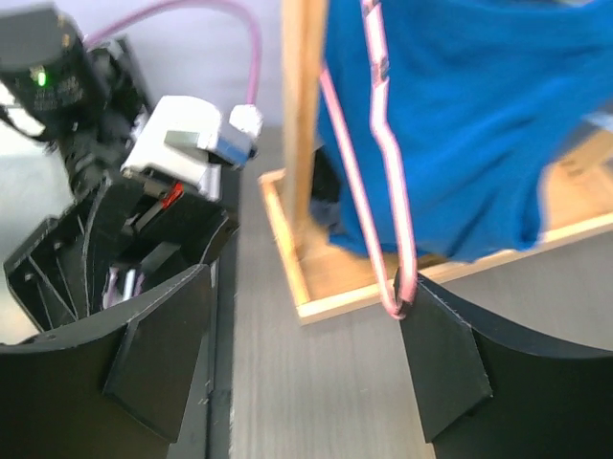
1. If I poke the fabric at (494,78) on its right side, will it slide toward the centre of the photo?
yes
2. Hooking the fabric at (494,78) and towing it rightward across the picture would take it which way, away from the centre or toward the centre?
away from the centre
